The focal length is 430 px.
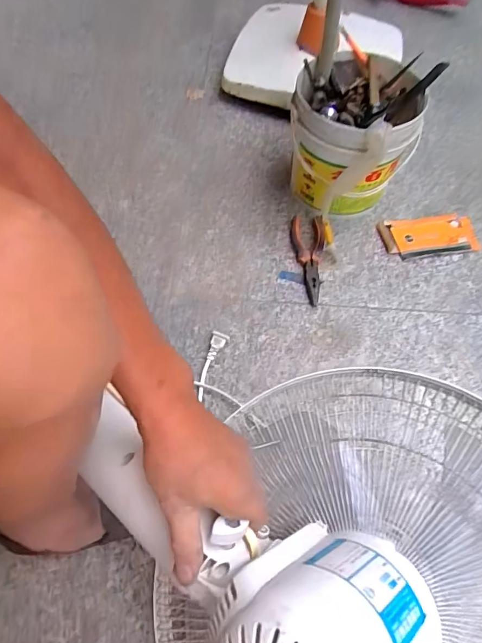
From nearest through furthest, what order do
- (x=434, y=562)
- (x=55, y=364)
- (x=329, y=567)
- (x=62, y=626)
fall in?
(x=55, y=364), (x=329, y=567), (x=434, y=562), (x=62, y=626)

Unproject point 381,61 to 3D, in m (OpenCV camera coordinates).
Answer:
(0.212, -0.393, 0.658)

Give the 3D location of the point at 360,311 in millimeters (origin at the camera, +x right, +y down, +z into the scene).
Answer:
(187, -15, 674)

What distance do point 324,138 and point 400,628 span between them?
22.84 inches

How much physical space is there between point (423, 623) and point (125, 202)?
73.0 centimetres

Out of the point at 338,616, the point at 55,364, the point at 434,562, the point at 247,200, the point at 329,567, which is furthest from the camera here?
the point at 247,200

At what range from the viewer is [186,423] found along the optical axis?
30.7 cm

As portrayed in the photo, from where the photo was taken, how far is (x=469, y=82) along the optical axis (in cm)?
93.7

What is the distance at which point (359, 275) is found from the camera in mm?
710

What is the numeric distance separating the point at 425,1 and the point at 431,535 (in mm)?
1119

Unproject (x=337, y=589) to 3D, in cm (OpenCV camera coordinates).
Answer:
(5.8, 16.2, 25.6)

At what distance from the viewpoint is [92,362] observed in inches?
7.35

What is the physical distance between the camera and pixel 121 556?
50.6 centimetres

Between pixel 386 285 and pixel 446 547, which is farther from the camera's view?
pixel 386 285

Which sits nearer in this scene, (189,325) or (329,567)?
(329,567)

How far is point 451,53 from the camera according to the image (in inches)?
39.44

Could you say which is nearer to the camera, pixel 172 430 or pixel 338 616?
pixel 338 616

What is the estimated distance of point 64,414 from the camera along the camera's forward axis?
0.618ft

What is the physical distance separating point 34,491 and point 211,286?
48.3 cm

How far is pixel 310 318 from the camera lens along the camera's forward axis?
0.67 metres

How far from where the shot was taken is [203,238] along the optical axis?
29.44 inches

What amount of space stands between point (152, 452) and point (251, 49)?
914mm

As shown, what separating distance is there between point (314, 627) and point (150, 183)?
752 mm
